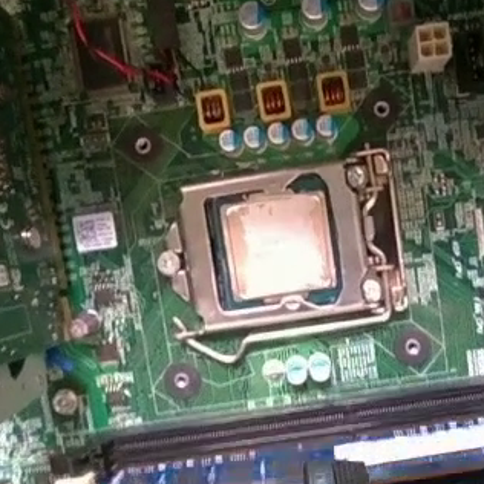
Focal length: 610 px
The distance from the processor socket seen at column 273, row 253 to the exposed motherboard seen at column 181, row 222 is 3.0 cm.
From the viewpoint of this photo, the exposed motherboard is 18.7 cm away.
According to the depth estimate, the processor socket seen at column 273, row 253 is 18.7 cm from the camera.
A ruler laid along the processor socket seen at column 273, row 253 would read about 7.3 cm.
